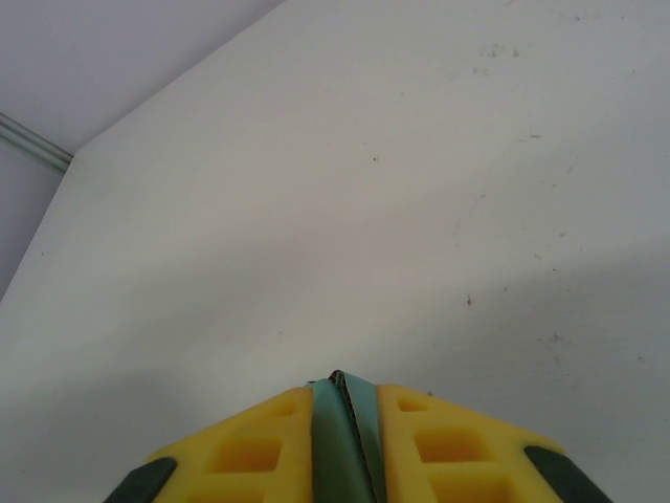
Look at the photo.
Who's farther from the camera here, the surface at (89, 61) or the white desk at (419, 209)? The surface at (89, 61)
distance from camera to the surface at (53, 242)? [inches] 23.9 in
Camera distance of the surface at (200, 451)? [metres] 0.067 m
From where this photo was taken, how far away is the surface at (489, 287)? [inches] 7.6 in
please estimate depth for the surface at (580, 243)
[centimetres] 17.8 cm
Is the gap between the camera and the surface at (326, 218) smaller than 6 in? No
